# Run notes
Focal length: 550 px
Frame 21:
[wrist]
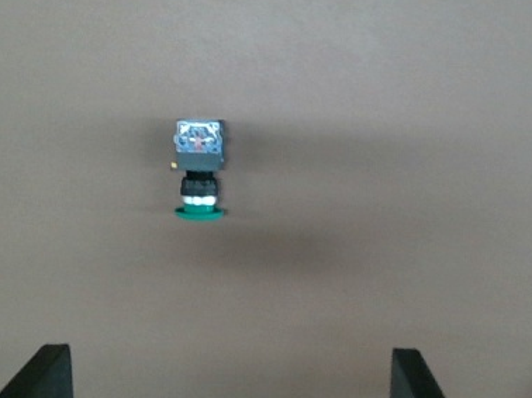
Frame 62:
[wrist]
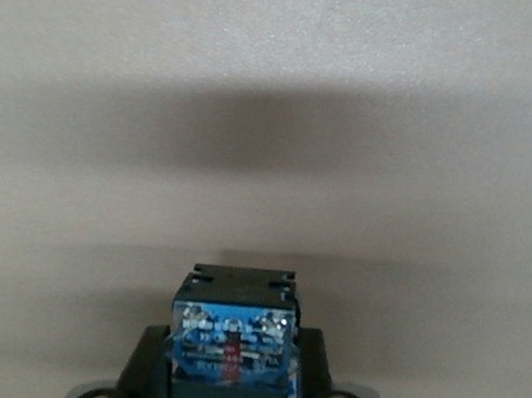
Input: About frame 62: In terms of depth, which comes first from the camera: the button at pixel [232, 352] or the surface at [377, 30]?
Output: the button at pixel [232, 352]
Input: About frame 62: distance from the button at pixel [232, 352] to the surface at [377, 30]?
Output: 4.4 inches
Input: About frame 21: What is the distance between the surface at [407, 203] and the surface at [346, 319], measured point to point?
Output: 4.5 inches
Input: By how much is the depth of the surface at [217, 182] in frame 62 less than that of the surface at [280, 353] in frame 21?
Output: 11.4 inches
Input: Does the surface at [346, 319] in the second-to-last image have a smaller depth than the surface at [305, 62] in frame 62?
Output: no
